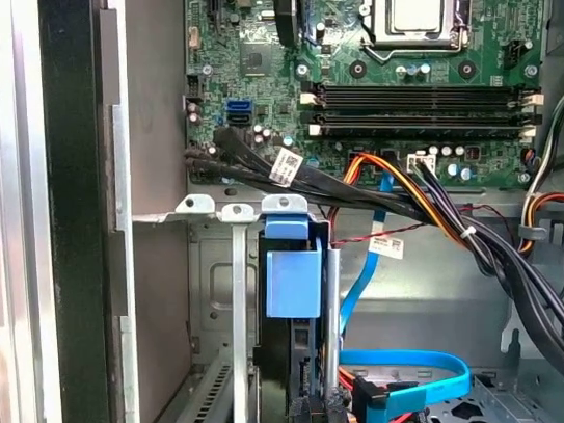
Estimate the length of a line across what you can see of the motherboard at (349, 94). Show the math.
Actual size ≈ 23.7 cm
Opposite edges: (185, 94), (539, 94)
Size in the image = 539 − 185 = 354 px
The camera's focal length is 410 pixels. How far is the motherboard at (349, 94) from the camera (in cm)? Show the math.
Distance from the camera = focal length × actual size ÷ size in the image = 410 × 23.7 ÷ 354 = 27.4 cm
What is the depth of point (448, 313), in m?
0.318
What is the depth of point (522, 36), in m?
0.277
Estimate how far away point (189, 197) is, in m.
0.156
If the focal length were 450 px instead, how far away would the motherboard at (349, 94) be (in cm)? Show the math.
Distance from the camera = focal length × actual size ÷ size in the image = 450 × 23.7 ÷ 354 = 30.1 cm
